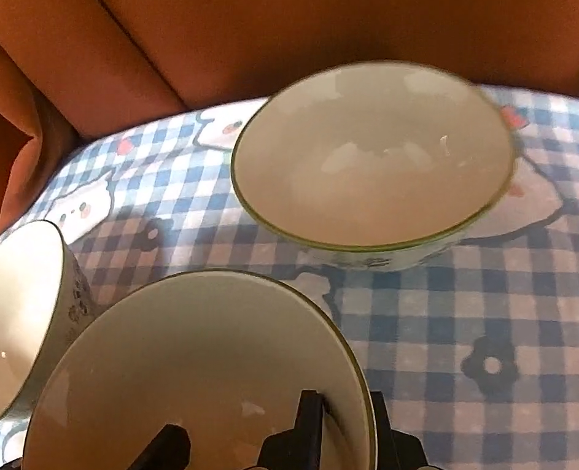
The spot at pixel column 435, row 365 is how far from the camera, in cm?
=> Approximately 15.9 cm.
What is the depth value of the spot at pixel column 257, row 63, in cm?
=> That's 28.8 cm.
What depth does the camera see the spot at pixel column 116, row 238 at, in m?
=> It's about 0.270 m away.
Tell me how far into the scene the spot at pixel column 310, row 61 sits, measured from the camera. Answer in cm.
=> Looks like 28.0 cm.
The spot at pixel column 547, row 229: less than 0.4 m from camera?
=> Yes.
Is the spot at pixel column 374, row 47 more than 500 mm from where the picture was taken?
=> No.
